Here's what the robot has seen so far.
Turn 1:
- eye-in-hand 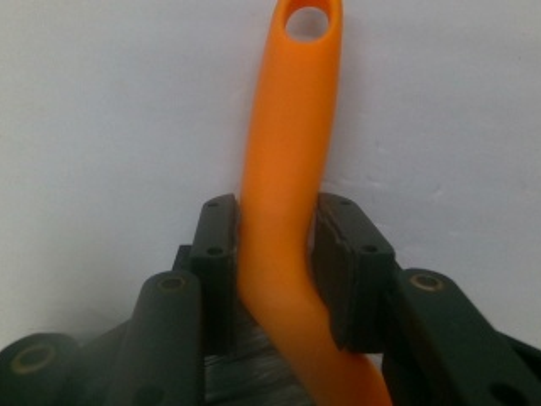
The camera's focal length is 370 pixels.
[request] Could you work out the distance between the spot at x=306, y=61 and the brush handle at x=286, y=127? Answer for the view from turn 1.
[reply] 0.019m.
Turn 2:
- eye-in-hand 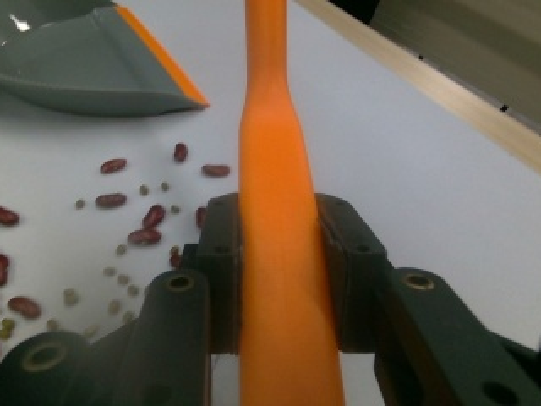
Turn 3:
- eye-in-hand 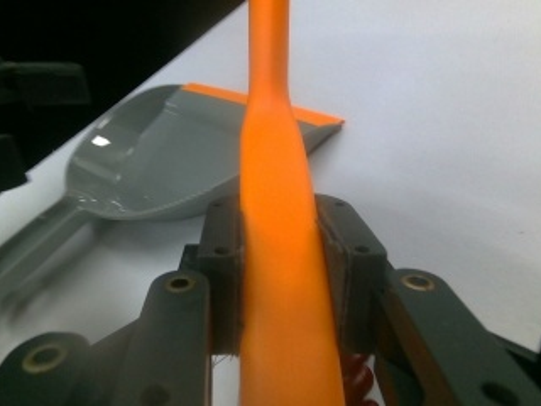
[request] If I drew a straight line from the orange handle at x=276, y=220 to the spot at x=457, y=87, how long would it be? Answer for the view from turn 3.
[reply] 0.189m.
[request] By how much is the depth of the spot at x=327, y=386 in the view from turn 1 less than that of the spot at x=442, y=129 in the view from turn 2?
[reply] 0.232m.
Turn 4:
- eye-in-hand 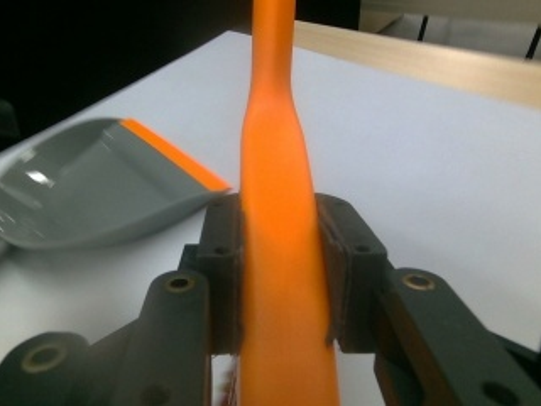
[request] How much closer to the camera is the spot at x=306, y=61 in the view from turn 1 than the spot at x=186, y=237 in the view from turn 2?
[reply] 0.098m.
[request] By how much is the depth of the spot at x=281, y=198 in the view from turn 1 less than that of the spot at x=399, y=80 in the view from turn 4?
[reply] 0.256m.
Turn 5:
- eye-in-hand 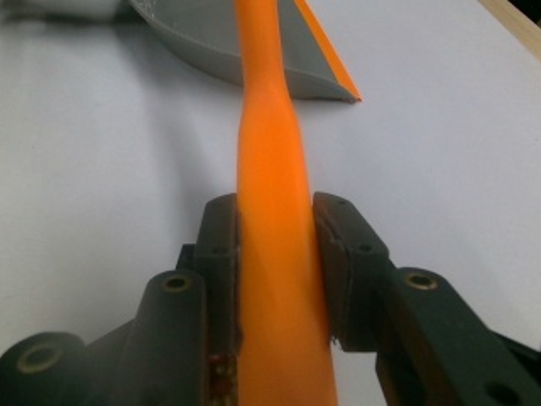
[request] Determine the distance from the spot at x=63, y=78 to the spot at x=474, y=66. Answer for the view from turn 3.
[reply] 0.248m.
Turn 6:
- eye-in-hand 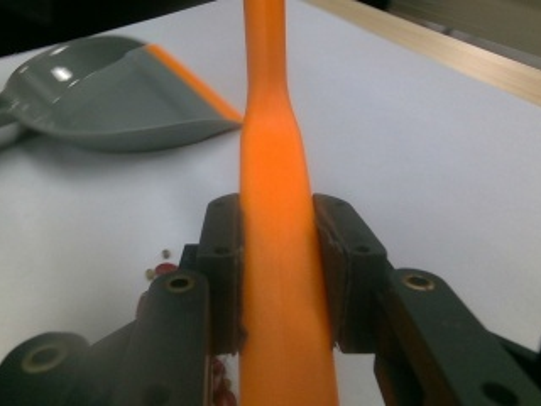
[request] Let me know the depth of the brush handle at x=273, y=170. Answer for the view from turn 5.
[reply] 0.095m.
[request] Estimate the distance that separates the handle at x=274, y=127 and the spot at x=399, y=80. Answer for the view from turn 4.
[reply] 0.281m.
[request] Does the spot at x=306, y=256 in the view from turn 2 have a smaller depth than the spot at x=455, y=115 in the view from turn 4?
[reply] Yes.
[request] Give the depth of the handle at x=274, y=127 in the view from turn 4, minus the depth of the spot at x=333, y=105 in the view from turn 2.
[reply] -0.203m.
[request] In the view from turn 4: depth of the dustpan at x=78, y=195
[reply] 0.305m.
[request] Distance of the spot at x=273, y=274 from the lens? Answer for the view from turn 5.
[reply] 0.083m.
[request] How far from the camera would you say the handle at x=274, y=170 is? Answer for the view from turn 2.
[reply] 0.090m.
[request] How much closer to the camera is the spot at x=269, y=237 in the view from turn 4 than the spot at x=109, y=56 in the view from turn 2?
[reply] 0.203m.
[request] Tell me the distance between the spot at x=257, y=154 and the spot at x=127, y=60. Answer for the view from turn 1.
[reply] 0.077m.
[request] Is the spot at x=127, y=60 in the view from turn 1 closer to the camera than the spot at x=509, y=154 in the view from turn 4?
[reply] Yes.
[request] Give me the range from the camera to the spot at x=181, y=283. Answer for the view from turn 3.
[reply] 0.070m.
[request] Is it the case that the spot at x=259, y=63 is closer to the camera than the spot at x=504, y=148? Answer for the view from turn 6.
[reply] Yes.
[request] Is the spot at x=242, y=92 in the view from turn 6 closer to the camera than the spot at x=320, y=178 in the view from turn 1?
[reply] No.
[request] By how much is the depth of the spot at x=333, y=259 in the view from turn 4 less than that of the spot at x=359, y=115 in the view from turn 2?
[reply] 0.219m.
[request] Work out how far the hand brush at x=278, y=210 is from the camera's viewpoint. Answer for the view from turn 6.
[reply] 0.088m.
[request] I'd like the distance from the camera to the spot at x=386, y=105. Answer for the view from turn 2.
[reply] 0.320m.
